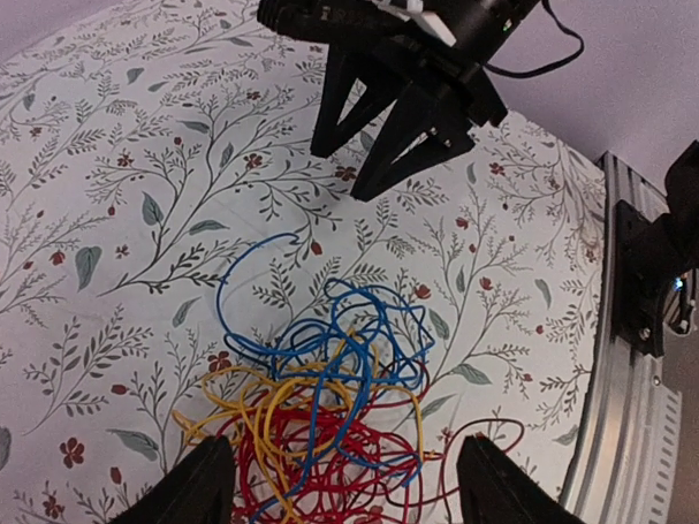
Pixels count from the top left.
Query: which is nearer, pixel (477, 441) or pixel (344, 89)
Result: pixel (477, 441)
Query: Next: depth of pixel (40, 37) minus depth of pixel (281, 23). (Unit: inches)
Result: 8.5 in
Query: i need the depth for pixel (423, 101)
(Unit: inches)
Result: 7.2 in
